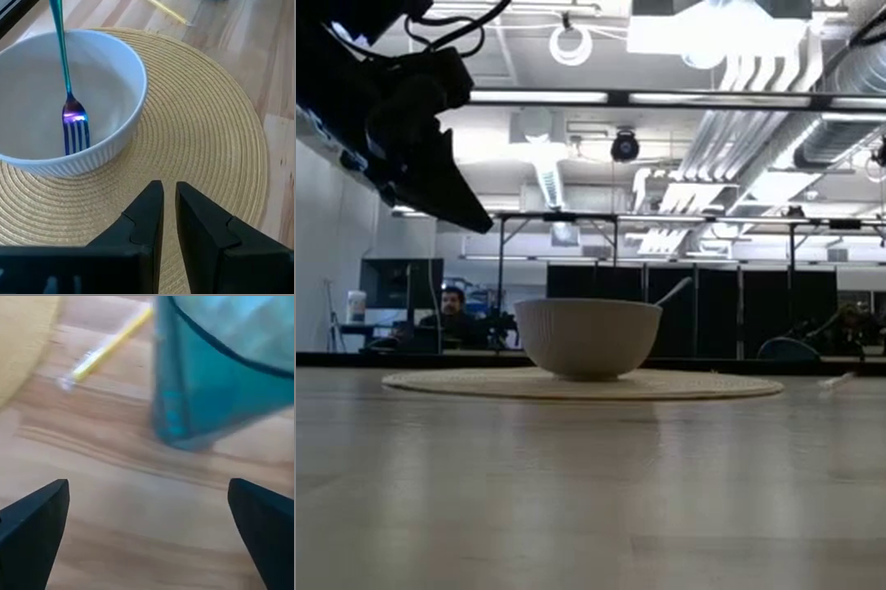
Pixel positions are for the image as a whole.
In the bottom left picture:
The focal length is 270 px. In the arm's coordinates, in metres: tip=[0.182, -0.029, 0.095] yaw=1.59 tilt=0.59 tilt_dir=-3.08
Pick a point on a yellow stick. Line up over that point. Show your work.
Yellow stick: pixel (105, 347)
Spot straight below the gripper: (144, 497)
Gap right in the image ≈ -0.035 m
Gap up in the image ≈ 0.139 m
Image right, in the arm's axes = (cos(yaw), sin(yaw)) = (cos(1.59), sin(1.59)) = (-0.019, 1.000)
Image up, in the arm's axes = (-sin(yaw), cos(yaw)) = (-1.000, -0.019)
Move = gap right × image right + gap up × image up = -0.035 × (-0.019, 1.000) + 0.139 × (-1.000, -0.019) = (-0.138, -0.038) m
Goal = tip + move = (0.182, -0.029) + (-0.138, -0.038) = (0.044, -0.067) m
Length of the move = √((-0.138)² + (-0.038)²) = 0.143 m
Lined up before the move (within 0.02 m)? 0.143 ≥ 0.02, so no
